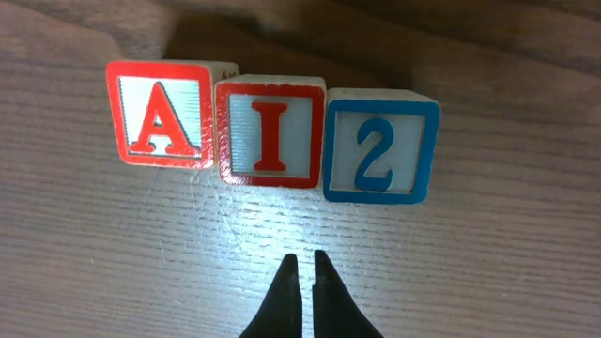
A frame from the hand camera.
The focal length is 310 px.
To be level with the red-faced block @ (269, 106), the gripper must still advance 0.9 centimeters.
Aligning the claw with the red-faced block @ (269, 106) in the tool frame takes 0.7 centimeters to the left and 5.2 centimeters up.
